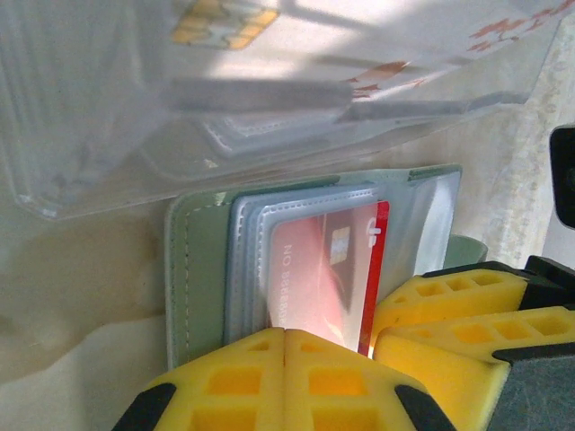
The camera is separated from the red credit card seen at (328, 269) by 10.2 cm.
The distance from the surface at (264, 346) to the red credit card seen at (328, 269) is 3.1 cm.
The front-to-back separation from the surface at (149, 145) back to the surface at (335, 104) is 3.5 cm.
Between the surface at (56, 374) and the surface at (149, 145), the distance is 4.8 cm.
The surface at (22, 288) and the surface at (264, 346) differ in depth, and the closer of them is the surface at (22, 288).
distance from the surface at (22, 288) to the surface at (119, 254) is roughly 1.7 cm
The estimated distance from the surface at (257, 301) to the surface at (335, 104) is 6.0 cm.
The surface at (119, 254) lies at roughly 7.1 cm from the camera.
